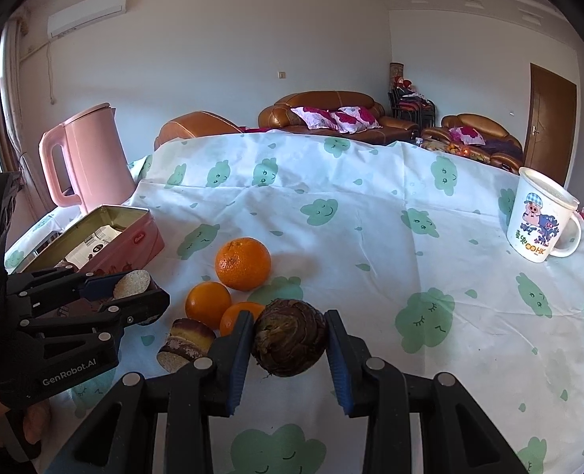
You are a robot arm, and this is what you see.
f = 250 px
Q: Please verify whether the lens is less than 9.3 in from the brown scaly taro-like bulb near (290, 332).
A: Yep
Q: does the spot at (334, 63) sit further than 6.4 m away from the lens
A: Nope
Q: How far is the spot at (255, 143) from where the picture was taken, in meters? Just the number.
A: 0.41
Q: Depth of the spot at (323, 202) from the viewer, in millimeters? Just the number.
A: 322
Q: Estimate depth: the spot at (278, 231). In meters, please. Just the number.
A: 0.27
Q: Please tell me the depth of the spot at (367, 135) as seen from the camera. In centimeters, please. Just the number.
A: 245
